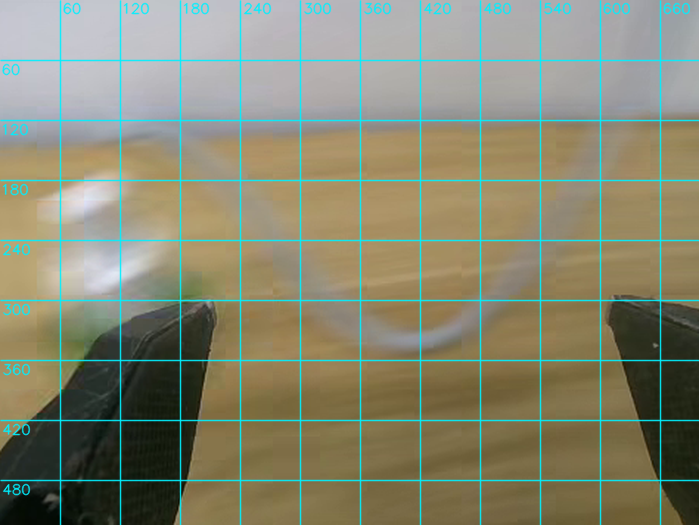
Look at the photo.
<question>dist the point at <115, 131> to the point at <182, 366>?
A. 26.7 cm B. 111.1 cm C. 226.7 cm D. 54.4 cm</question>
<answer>A</answer>
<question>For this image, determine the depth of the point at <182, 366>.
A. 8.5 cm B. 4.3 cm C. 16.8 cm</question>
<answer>A</answer>
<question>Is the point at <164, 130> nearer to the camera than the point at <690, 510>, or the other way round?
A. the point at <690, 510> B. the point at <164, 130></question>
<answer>A</answer>
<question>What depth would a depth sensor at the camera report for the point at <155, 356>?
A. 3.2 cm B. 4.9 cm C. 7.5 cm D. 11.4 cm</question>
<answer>C</answer>
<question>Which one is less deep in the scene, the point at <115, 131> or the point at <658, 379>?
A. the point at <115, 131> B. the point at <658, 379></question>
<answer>B</answer>
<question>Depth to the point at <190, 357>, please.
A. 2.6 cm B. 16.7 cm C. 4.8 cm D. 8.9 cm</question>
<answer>D</answer>
